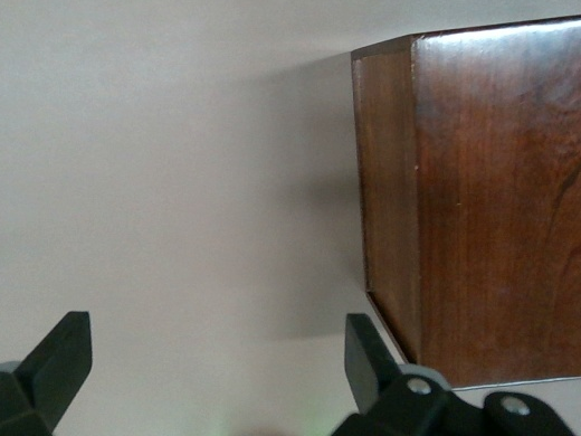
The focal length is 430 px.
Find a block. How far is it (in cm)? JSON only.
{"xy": [478, 117], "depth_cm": 37.2}
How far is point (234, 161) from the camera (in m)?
0.596
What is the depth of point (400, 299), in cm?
46.8
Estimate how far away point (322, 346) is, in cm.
65.1
